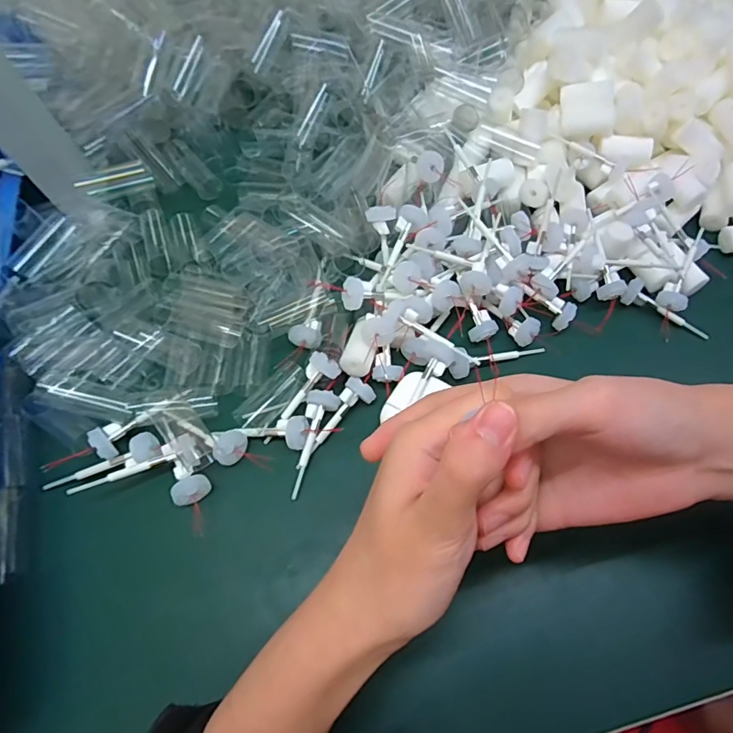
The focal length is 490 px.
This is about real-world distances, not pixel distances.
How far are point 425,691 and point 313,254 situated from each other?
0.914ft

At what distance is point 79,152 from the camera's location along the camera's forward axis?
412 mm

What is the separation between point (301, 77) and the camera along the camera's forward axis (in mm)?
441

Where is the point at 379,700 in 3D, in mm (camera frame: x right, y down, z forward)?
(10, 169, 244)

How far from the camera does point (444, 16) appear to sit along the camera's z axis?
1.462 ft

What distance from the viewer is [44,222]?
401 millimetres

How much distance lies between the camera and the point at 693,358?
30.8cm

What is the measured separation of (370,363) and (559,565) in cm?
17.1

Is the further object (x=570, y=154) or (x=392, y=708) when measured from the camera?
(x=570, y=154)

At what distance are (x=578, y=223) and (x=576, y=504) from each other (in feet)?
0.73

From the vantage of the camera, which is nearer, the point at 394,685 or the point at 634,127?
the point at 394,685

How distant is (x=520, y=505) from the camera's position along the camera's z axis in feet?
0.60

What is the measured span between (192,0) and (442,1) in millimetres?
211

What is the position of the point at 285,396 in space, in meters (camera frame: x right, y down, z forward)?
(-0.048, 0.020, 0.335)

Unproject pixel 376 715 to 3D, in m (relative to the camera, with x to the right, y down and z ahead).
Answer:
(0.008, 0.174, 0.241)

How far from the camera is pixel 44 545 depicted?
0.32 m

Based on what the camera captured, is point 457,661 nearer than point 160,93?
Yes

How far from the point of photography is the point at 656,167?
354 mm

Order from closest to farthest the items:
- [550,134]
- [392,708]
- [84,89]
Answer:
[392,708] < [550,134] < [84,89]

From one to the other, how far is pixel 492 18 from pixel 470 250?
0.840 ft

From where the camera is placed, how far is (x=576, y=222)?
0.34 meters

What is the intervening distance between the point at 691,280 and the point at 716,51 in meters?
0.19

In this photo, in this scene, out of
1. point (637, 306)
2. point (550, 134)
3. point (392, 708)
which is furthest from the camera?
point (550, 134)
